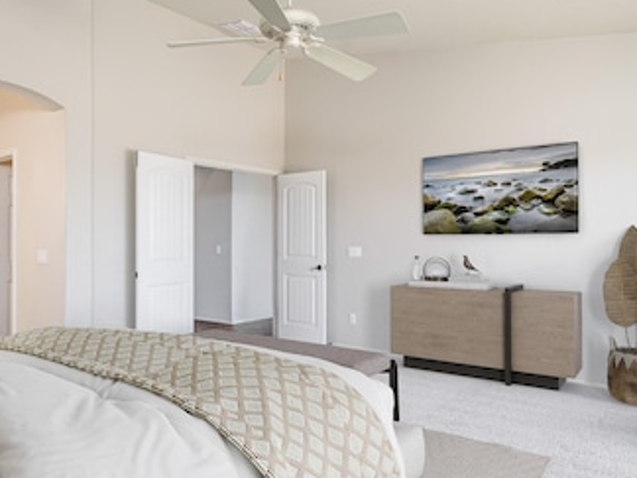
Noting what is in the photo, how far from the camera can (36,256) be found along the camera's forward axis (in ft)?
15.0

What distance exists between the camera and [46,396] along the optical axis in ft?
5.57

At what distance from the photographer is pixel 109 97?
4637 millimetres

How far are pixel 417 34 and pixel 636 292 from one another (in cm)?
274

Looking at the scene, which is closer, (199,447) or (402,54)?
(199,447)

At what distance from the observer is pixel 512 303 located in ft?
16.8

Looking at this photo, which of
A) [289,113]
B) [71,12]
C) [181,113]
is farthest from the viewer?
[289,113]

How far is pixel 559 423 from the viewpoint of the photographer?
409cm

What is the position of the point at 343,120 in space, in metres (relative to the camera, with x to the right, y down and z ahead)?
(0.24, -1.24, 6.36)

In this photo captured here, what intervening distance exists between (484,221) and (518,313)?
0.93 m

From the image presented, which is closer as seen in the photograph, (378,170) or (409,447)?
(409,447)

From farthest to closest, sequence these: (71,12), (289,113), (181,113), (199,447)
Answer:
(289,113) → (181,113) → (71,12) → (199,447)

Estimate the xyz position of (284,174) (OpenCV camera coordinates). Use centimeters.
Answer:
(-39, -71, 660)

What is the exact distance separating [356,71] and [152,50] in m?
2.21

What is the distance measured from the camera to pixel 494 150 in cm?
555

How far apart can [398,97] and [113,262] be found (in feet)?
10.5

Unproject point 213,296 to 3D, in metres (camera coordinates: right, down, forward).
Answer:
(-1.50, 0.80, 8.40)

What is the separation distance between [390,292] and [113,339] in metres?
3.58

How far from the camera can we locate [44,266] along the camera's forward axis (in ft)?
14.7

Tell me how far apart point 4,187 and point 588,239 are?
5.43 meters

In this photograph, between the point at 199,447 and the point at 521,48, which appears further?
the point at 521,48

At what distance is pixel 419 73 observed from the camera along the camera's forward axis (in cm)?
593

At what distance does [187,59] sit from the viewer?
5.37 metres
